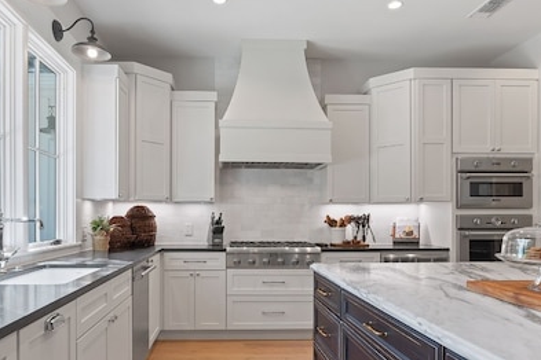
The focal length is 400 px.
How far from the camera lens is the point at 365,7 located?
3.66 m

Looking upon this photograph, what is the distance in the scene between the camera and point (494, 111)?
4.30 metres

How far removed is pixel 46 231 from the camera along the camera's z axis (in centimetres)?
304

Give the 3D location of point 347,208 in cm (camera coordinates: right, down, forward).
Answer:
(87, 34, 463)

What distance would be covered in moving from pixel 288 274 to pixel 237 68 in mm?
2369

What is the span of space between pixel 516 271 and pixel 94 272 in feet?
7.58

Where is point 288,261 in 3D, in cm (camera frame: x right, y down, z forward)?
(17, 81, 388)

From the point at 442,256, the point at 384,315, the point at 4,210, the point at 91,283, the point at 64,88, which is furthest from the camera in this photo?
the point at 442,256

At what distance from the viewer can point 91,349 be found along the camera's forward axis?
1.76m

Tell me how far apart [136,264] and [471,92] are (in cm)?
366

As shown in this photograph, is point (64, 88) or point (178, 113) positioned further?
point (178, 113)

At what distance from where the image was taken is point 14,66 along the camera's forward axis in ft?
8.23

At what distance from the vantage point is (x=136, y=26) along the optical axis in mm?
3868

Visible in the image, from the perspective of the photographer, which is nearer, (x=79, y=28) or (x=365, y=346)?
(x=365, y=346)

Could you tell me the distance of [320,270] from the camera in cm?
226

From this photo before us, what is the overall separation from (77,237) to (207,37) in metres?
2.31

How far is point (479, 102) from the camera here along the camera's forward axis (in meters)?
4.31

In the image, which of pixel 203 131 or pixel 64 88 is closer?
pixel 64 88

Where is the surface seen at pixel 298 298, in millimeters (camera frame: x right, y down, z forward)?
(267, 1178, 3846)

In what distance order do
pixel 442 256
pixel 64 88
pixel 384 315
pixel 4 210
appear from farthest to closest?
pixel 442 256 > pixel 64 88 > pixel 4 210 > pixel 384 315

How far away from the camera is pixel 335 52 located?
4.59 metres

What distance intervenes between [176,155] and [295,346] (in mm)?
2248

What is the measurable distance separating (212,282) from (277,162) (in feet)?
4.42
